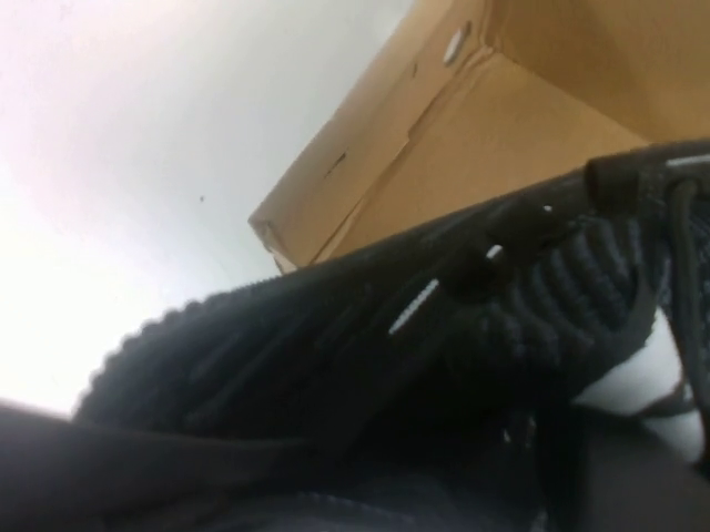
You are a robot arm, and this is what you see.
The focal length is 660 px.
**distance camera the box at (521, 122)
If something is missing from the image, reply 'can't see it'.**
roughly 44.0 cm

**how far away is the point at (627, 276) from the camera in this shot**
roughly 11.1 cm

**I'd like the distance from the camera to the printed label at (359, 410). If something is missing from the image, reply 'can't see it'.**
can't see it

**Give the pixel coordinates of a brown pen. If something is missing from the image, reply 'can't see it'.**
can't see it

